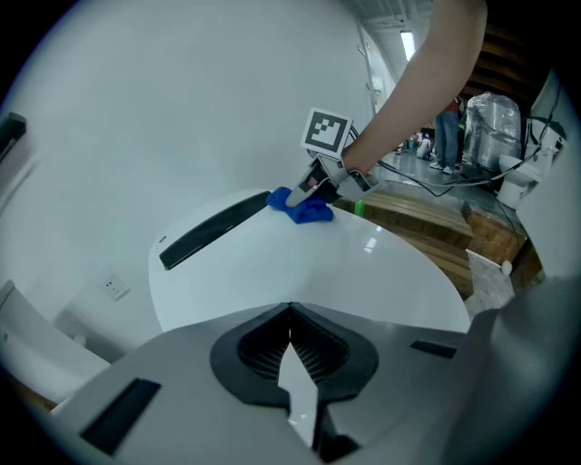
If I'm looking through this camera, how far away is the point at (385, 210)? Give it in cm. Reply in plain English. Relative to the camera, the point at (385, 210) sits at a depth of 81 cm.
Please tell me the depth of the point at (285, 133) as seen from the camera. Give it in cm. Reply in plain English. The point at (285, 133) is at a depth of 56 cm.
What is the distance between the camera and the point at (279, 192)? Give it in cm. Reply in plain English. From the lens, the point at (279, 192) is about 29 cm away.
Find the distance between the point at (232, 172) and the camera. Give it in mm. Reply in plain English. The z-distance from the camera to the point at (232, 172) is 451 mm.
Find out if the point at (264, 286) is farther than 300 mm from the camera no
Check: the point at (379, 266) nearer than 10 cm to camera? no
